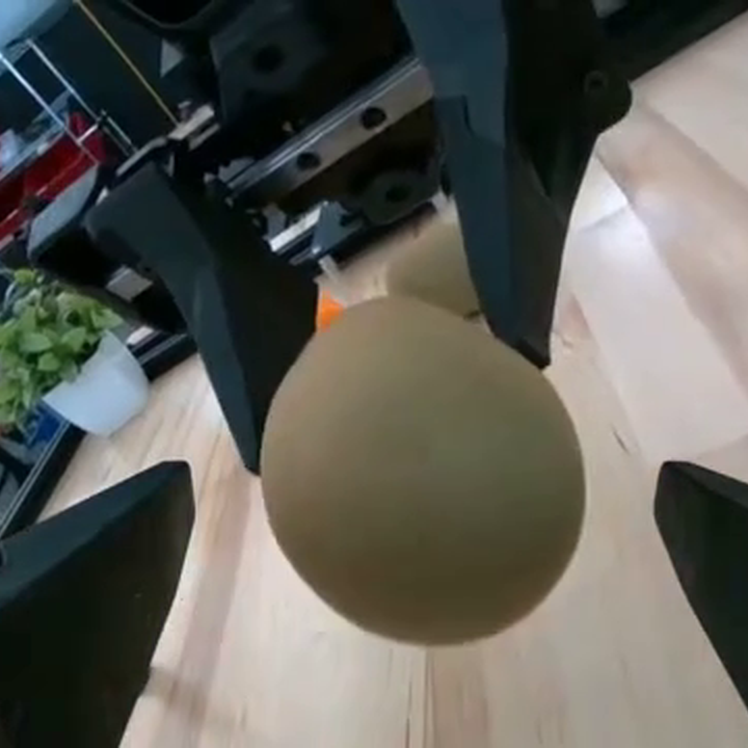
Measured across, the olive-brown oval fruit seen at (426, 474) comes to 48 mm.
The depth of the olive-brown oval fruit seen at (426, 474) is 88 mm.
